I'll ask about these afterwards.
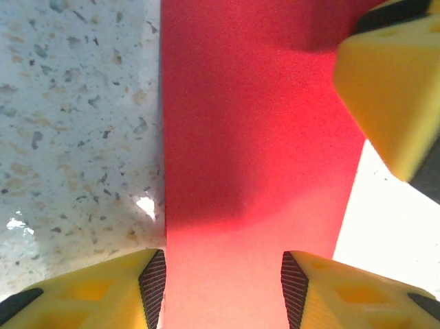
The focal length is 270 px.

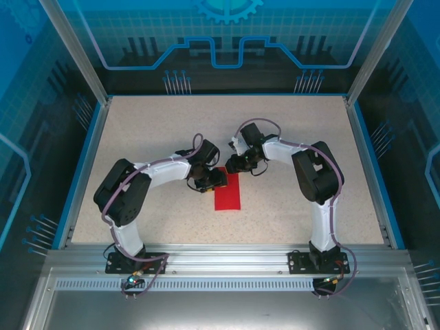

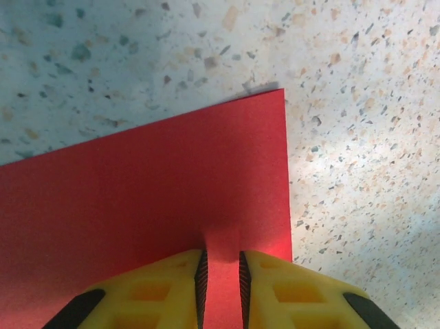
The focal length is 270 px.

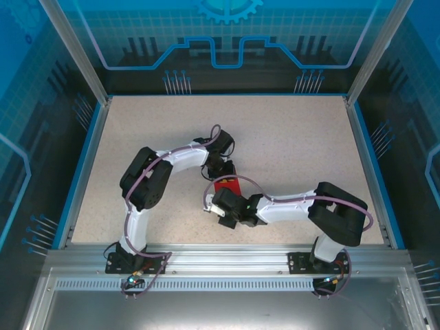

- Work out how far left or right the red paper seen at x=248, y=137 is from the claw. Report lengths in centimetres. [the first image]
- My estimate is 0.8 cm to the right.
